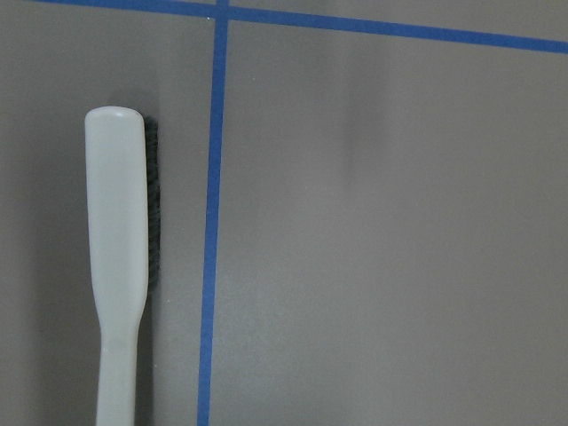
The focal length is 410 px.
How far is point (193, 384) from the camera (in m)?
0.343
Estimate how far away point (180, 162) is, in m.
0.325
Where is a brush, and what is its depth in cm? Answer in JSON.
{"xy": [116, 248], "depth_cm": 28.9}
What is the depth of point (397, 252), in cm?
34.8
